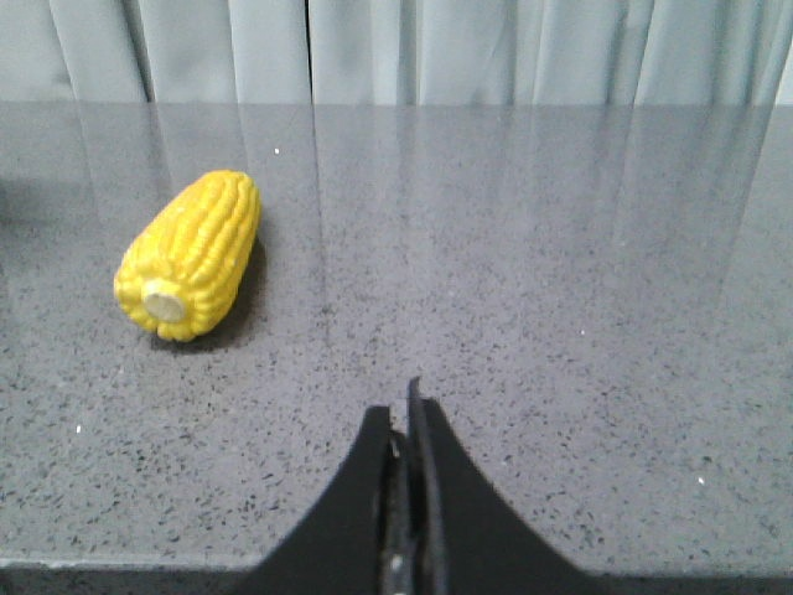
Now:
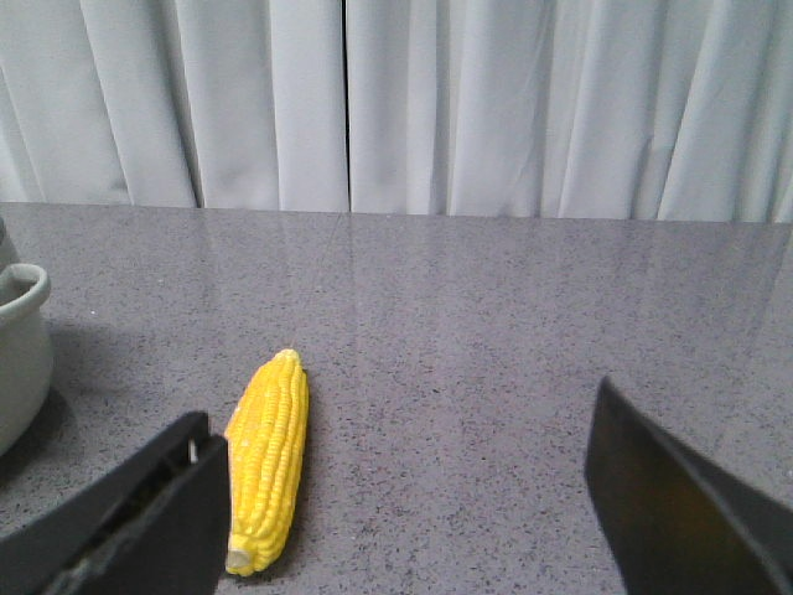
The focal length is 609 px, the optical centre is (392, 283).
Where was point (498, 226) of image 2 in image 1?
[470, 111]
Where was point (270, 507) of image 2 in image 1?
[209, 257]
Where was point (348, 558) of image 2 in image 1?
[304, 331]
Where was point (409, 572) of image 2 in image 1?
[374, 339]
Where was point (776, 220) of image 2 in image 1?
[755, 102]
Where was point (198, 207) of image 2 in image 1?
[149, 102]
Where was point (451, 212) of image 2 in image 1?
[420, 101]
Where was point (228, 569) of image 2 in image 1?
[160, 329]
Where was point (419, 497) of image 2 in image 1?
[385, 288]
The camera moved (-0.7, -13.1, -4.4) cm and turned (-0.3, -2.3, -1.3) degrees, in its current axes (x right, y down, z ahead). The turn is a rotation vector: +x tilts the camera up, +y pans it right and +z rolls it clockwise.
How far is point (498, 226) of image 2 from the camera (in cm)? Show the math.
In image 1: (470, 111)
Lens distortion: small
Without the rotation = (470, 111) rotated by (0.3, 2.3, 1.3) degrees = (499, 109)
Disparity in y = 109 − 226 = -117 px
Pixels from centre = 109 − 283 = -174 px
Depth = (focal length × move down − pixels from centre × move ahead) ÷ disparity = (609 × (-13.1) − (-174) × (-4.4)) ÷ (-117) = (-7977.9 − 765.6) ÷ (-117) = -8743.5 ÷ (-117) = 74.7 cm
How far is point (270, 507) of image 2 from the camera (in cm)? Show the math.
In image 1: (209, 257)
Lens distortion: small
Without the rotation = (209, 257) rotated by (0.3, 2.3, 1.3) degrees = (236, 250)
Disparity in y = 250 − 507 = -257 px
Pixels from centre = 250 − 283 = -33 px
Depth = (focal length × move down − pixels from centre × move ahead) ÷ disparity = (609 × (-13.1) − (-33) × (-4.4)) ÷ (-257) = (-7977.9 − 145.2) ÷ (-257) = -8123.1 ÷ (-257) = 31.6 cm
